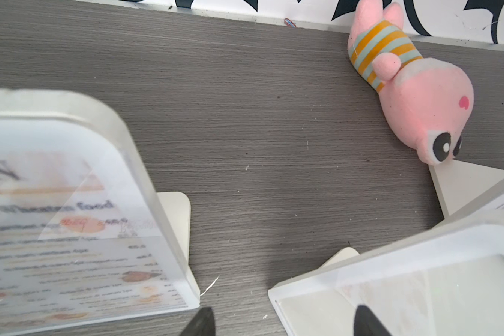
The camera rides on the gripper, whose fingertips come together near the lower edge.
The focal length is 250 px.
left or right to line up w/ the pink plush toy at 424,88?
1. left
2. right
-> 2.
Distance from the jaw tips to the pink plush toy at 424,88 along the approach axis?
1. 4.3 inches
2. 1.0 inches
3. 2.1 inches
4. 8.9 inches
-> 4.
